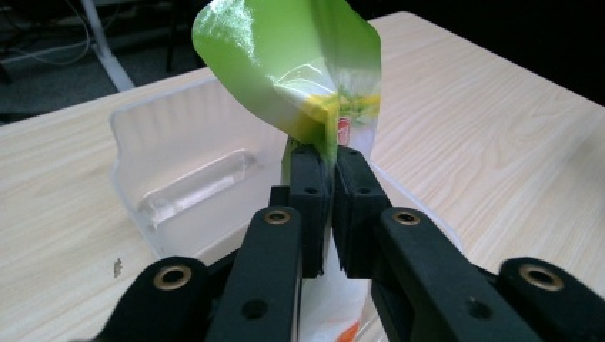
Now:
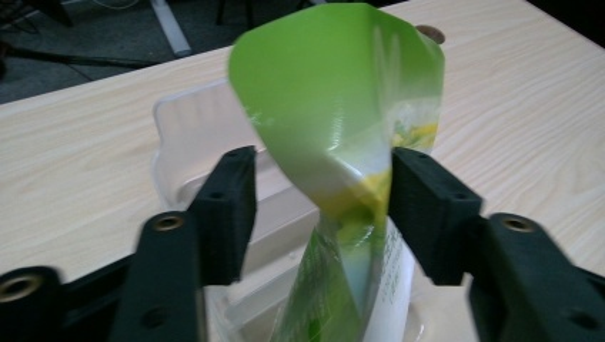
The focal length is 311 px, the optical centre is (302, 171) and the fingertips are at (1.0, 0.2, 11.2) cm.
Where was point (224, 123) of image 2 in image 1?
[180, 134]
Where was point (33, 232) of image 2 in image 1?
out of view
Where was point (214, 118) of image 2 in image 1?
[170, 129]
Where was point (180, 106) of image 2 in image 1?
[136, 114]
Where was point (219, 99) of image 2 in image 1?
[173, 110]
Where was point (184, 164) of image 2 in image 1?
[144, 177]
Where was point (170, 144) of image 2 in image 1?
[128, 155]
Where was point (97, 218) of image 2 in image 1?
[54, 239]
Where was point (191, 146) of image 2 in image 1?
[150, 157]
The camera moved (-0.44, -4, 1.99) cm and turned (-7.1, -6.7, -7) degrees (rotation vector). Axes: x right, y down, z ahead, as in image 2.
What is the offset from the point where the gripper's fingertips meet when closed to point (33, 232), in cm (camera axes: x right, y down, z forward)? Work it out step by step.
Match in image 1: out of view, so can't triangulate
Depth by eye ≈ 24.7 cm
Right of the camera ≈ -21.6 cm
Down from the camera ≈ 5.0 cm
Offset = (right, down, depth) − fingertips = (-21.6, 5.0, 24.7) − (1.0, 0.2, 11.2) = (-22.6, 4.8, 13.5) cm
Would closing now pinch that exact spot? no
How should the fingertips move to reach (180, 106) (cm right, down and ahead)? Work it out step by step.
Match in image 1: (136, 114)
Lens distortion: small
With the camera's turn undone = (136, 114) rotated by (7.1, 6.7, 7) degrees = (186, 60)
Disparity in y = 60 − 106 = -46 px
Pixels from centre = 60 − 171 = -111 px
Depth = (focal length × move down − pixels from centre × move ahead) / disparity = (311 × (-4) − (-111) × 1.99) / (-46) = (-1244 − (-220.89)) / (-46) = -1023.11 / (-46) = 22.2 cm
Right of the camera = (x − centre x) × depth / focal length = (180 − 302) × 22.2 / 311 = -8.7 cm
Down from the camera = (y − centre y) × depth / focal length = (106 − 171) × 22.2 / 311 = -4.6 cm
Offset = (right, down, depth) − fingertips = (-8.7, -4.6, 22.2) − (1.0, 0.2, 11.2) = (-9.7, -4.8, 11.0) cm
Would closing now pinch that exact spot? no
